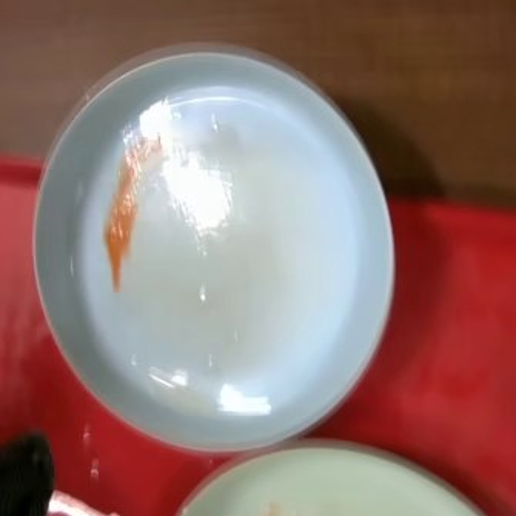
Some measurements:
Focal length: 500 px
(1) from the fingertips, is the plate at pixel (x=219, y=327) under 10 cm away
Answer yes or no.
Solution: No.
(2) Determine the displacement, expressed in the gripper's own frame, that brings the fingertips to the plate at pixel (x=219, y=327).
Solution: Left: 3.8 cm, down: 6.1 cm, forward: 14.9 cm.
